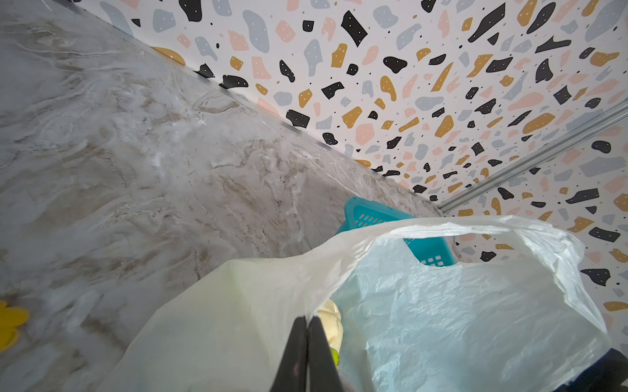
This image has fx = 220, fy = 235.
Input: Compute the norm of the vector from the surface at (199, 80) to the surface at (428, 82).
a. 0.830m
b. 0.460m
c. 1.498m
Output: b.
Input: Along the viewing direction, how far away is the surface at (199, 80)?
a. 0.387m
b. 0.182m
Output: a.
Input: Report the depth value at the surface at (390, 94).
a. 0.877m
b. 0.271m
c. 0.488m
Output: c.
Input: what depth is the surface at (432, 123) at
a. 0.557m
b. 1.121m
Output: a.
